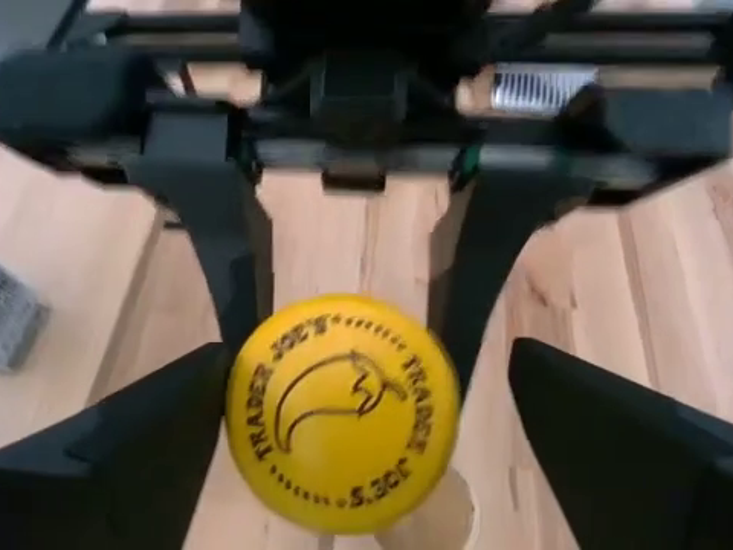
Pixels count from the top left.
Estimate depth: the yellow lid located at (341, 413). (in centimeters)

approximately 9.8 cm

